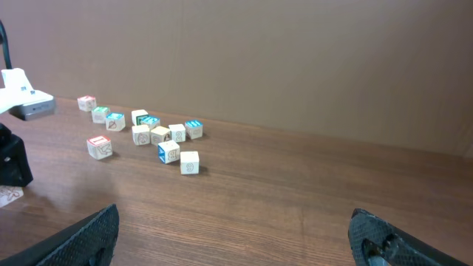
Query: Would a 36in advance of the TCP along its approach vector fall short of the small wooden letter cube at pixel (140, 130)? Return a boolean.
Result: False
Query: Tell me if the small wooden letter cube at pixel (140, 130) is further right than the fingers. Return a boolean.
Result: False
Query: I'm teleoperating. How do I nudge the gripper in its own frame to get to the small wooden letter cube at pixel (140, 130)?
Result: Left: 7.5in, down: 4.9in, forward: 14.5in
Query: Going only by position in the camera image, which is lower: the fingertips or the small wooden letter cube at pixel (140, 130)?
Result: The fingertips
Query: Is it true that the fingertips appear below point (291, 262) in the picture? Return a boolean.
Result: False
